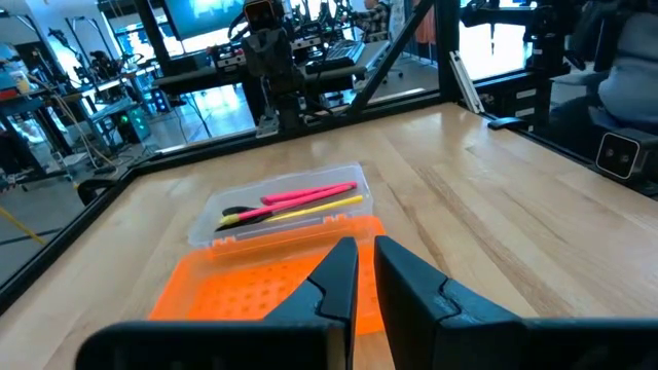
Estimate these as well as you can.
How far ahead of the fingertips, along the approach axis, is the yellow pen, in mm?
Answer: About 317 mm.
